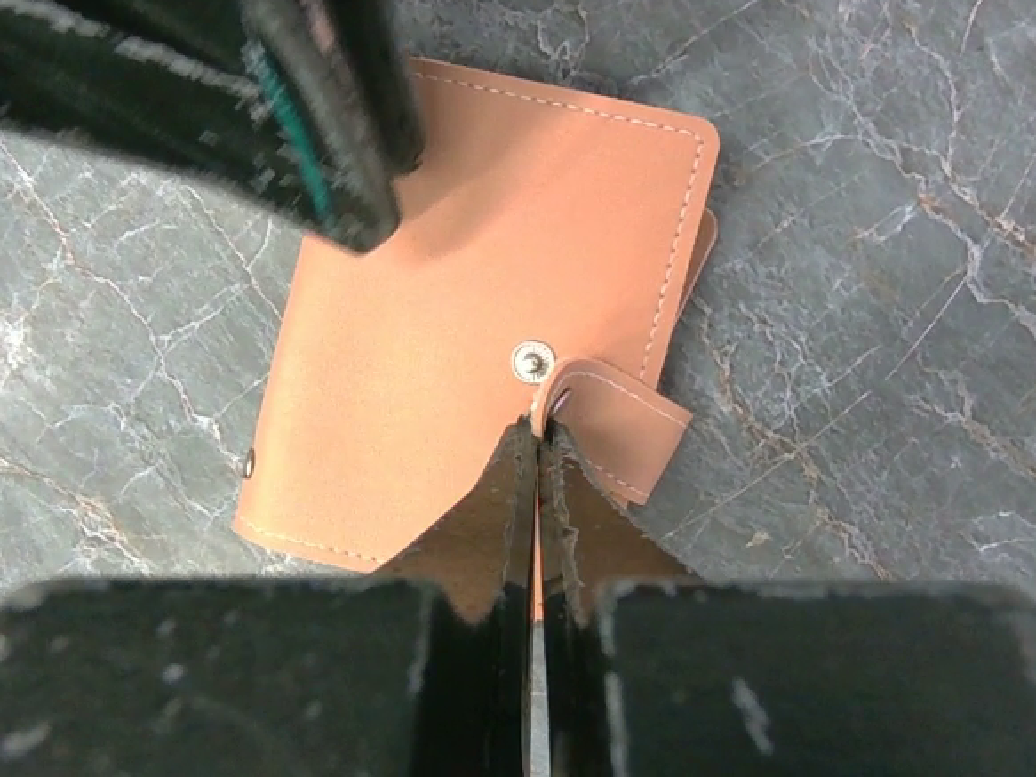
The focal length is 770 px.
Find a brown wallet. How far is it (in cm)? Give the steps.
Pixel: (502, 315)
Opposite edges: (291, 291), (657, 373)
Span in the image = sqrt((657 - 291)^2 + (373 - 291)^2) = 375 px
Actual span: about 7.7 cm
Distance = focal length * actual span / span in the image = 770 * 7.7 / 375 = 15.8 cm
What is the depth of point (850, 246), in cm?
15.4
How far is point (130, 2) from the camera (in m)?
0.093
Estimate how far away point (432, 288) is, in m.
0.153
